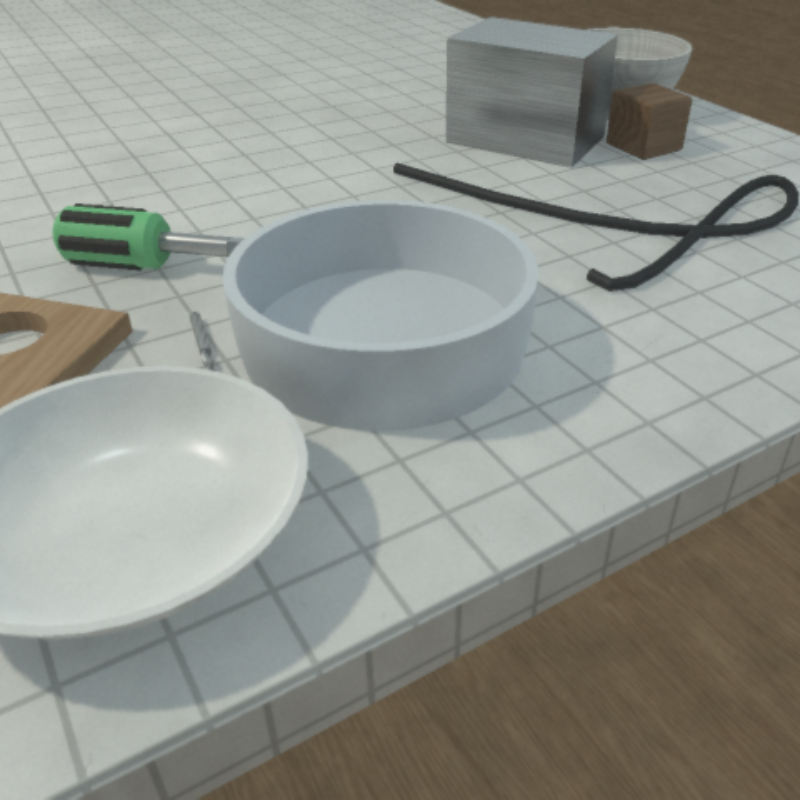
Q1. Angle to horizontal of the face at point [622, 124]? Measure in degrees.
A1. 90°

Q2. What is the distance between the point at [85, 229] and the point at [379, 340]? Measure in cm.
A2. 15.3 cm

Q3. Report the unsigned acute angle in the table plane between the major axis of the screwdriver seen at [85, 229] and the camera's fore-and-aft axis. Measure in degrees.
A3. 79°

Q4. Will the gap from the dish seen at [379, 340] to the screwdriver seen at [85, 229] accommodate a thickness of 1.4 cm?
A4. yep

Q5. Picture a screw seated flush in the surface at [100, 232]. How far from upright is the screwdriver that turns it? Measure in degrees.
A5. 52°

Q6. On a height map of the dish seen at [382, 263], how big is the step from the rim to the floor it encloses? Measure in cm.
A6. 3.2 cm

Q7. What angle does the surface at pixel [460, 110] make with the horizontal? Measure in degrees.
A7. 90°

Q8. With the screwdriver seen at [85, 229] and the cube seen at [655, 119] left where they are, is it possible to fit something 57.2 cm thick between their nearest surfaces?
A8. nope

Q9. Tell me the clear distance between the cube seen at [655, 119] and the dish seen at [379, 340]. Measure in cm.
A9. 20.0 cm

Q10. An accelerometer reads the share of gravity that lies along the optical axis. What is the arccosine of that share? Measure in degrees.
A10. 53°

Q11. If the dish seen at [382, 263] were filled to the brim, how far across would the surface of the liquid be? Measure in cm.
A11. 11.4 cm

